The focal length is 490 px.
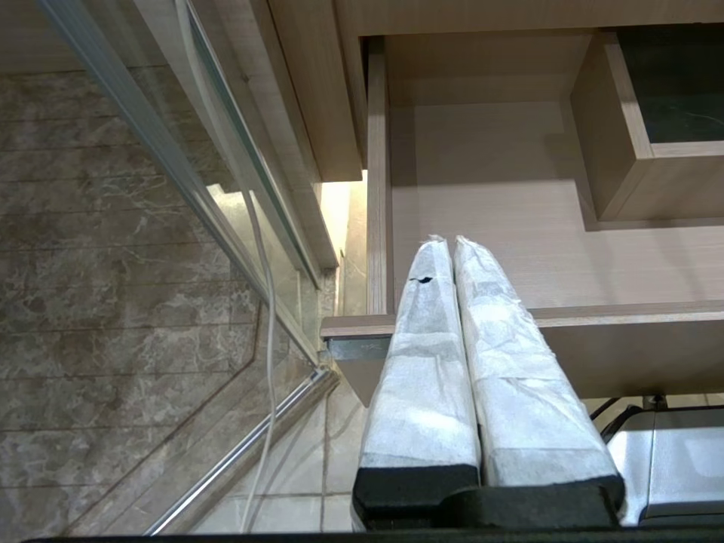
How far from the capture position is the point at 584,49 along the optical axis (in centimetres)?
54.3

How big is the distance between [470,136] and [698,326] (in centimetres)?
36.5

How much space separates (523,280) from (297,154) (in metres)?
0.285

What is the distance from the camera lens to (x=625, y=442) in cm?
44.7

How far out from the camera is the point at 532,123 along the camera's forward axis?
604mm

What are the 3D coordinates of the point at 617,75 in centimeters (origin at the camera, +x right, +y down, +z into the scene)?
(26.2, -20.2, 47.7)

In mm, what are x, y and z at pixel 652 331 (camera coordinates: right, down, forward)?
(208, 43, 329)

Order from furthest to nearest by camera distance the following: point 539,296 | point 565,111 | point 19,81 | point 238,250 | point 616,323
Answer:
point 19,81 > point 565,111 > point 539,296 > point 238,250 > point 616,323

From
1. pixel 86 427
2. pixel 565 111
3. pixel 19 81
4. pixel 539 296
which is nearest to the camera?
pixel 539 296

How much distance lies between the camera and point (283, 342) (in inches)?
27.43

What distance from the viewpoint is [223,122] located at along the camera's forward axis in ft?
1.410

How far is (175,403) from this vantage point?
2.311ft

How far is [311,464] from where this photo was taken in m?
0.667

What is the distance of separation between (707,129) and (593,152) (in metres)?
0.198

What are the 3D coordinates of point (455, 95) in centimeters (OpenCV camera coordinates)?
(12.0, -22.4, 61.4)

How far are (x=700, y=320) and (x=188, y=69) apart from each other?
38.9cm

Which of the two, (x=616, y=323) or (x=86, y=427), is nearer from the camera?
(x=616, y=323)

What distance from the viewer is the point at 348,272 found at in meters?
0.798

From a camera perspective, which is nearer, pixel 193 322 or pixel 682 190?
pixel 682 190

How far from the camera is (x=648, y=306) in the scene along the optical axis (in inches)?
12.70

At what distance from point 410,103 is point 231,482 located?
55.3 centimetres

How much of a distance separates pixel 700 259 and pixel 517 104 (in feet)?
0.954

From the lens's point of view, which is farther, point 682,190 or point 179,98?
point 682,190
